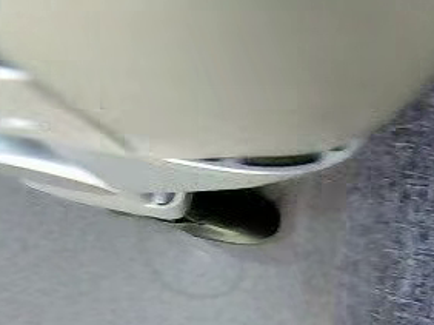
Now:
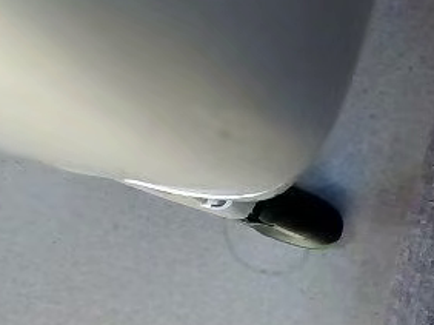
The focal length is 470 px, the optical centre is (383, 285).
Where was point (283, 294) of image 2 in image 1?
[226, 297]
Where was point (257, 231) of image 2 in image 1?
[187, 233]
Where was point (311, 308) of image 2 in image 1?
[258, 308]
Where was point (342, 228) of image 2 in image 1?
[279, 220]
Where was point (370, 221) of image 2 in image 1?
[308, 209]
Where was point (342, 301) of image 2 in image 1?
[289, 295]
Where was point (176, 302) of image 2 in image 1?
[107, 321]
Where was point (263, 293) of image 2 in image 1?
[203, 298]
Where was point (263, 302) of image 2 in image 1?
[205, 308]
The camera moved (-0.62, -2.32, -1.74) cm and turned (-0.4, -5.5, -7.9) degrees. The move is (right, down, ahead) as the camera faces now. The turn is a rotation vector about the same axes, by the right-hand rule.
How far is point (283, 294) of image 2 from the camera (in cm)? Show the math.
Same point in image 1: (226, 297)
Lens distortion: small
Without the rotation = (226, 297) rotated by (0.4, 5.5, 7.9) degrees = (275, 275)
Disparity in y = 275 − 294 = -19 px
Pixels from centre = 275 − 285 = -10 px
Depth = (focal length × move down − pixels from centre × move ahead) / disparity = (470 × (-2.32) − (-10) × (-1.74)) / (-19) = (-1090.4 − 17.4) / (-19) = -1107.8 / (-19) = 58.3 cm
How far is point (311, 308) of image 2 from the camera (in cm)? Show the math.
Same point in image 1: (258, 308)
Lens distortion: small
Without the rotation = (258, 308) rotated by (0.4, 5.5, 7.9) degrees = (303, 290)
Disparity in y = 290 − 308 = -18 px
Pixels from centre = 290 − 285 = 5 px
Depth = (focal length × move down − pixels from centre × move ahead) / disparity = (470 × (-2.32) − 5 × (-1.74)) / (-18) = (-1090.4 − (-8.7)) / (-18) = -1081.7 / (-18) = 60.1 cm
